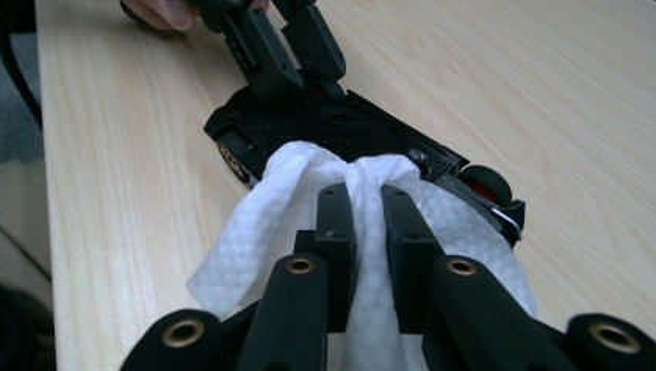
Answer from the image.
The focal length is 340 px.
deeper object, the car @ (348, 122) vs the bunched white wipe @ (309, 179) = The car.
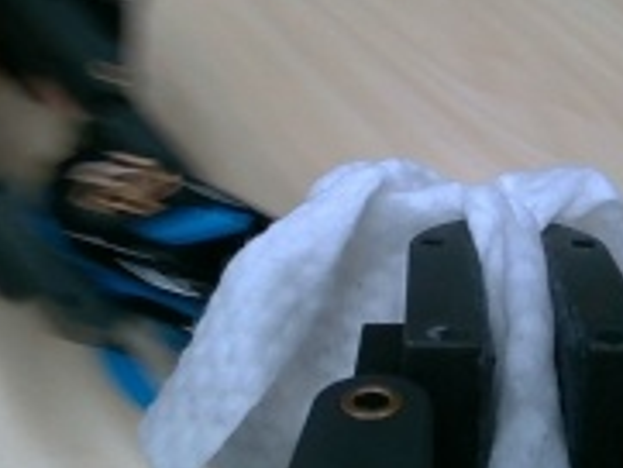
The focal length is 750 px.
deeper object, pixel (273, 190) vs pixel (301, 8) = Pixel (301, 8).
